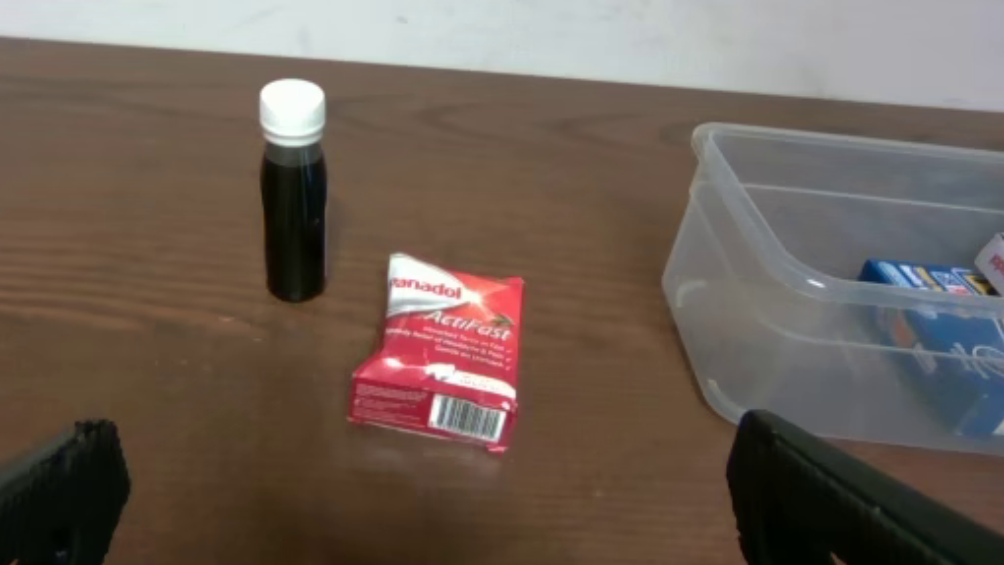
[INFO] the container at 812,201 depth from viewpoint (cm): 33
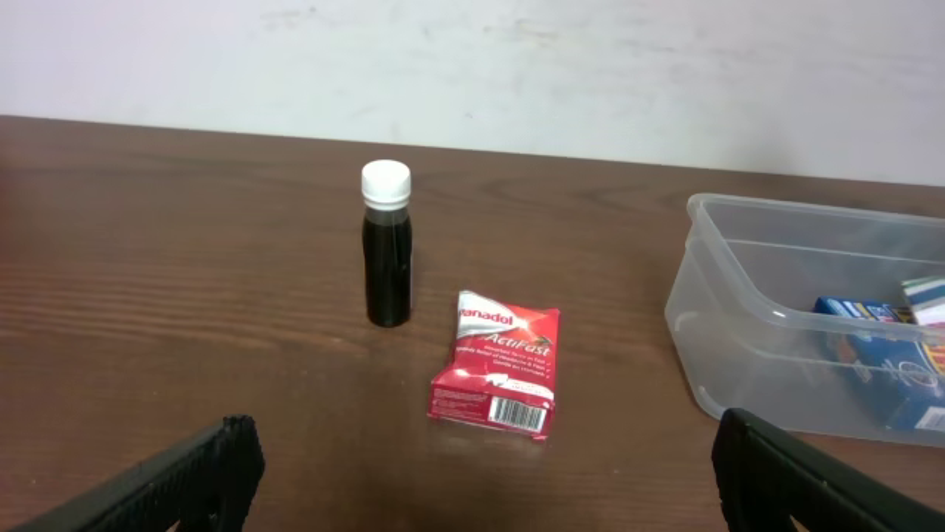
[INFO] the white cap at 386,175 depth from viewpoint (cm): 29
